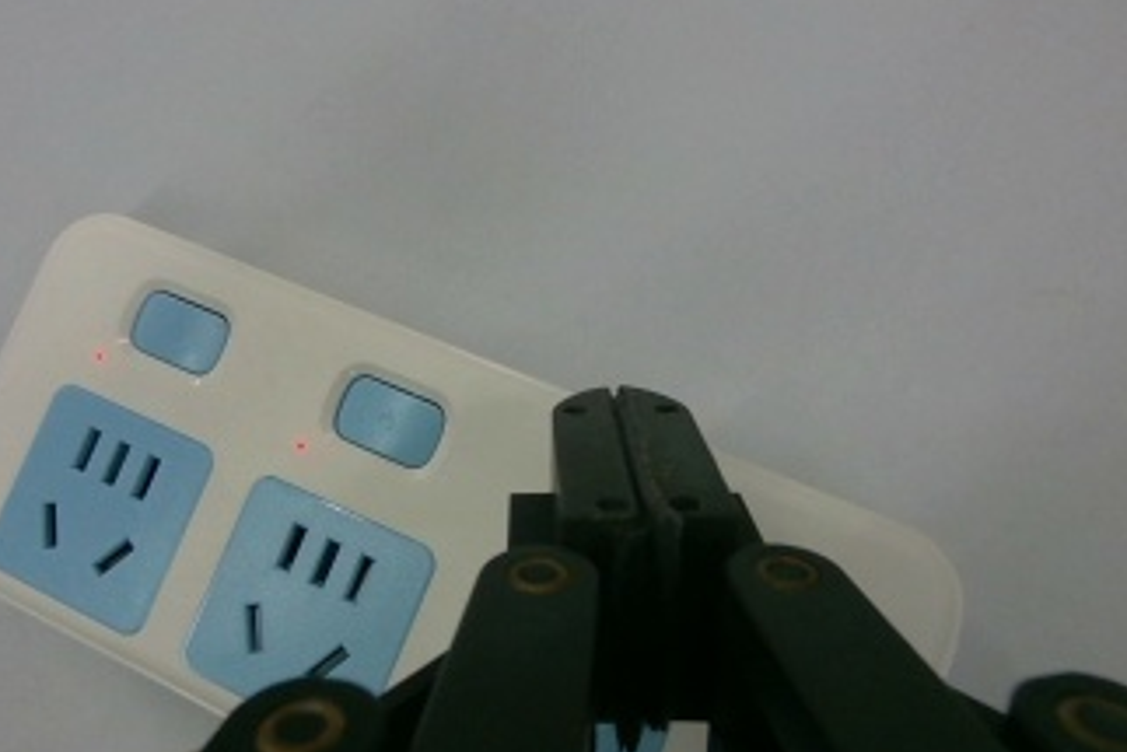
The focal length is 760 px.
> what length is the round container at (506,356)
The camera can't see the round container from here.
> Can you see the strip? Answer yes or no.
Yes
> The blue switch at (390,414): how long?
1.8 cm
